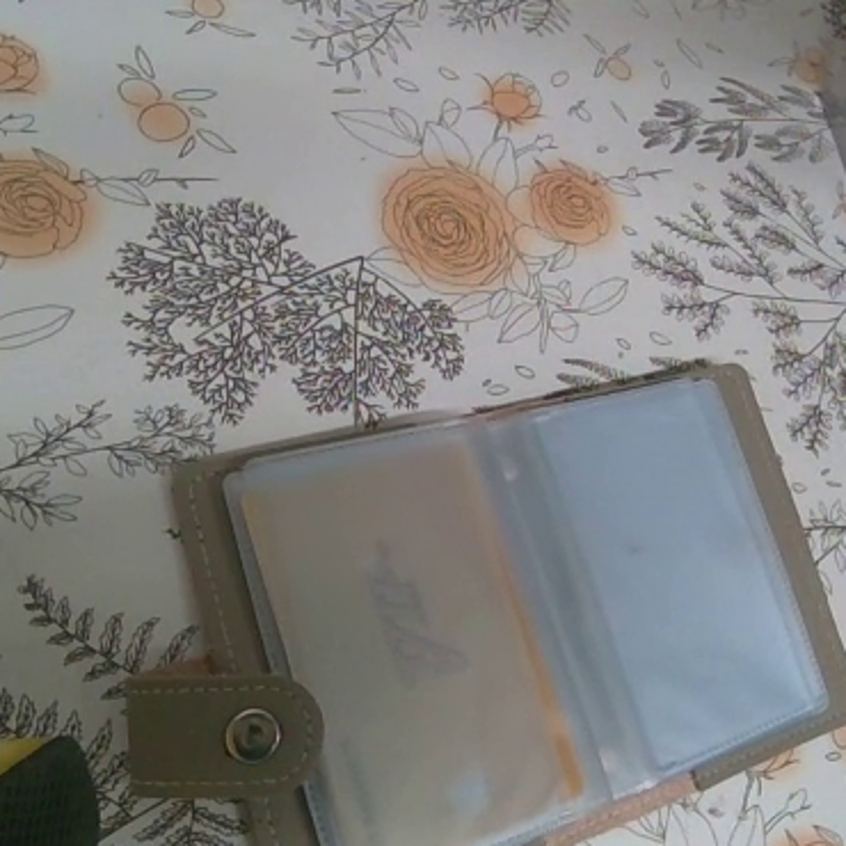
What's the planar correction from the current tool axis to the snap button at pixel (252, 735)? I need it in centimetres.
Left 4.9 cm, then down 4.7 cm.

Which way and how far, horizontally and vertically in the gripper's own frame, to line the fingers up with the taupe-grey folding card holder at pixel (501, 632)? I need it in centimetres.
Left 0.3 cm, then down 5.4 cm.

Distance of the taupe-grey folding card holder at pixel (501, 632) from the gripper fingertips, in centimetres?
10.9 cm.

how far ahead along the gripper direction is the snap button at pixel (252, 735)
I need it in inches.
2.2 in.

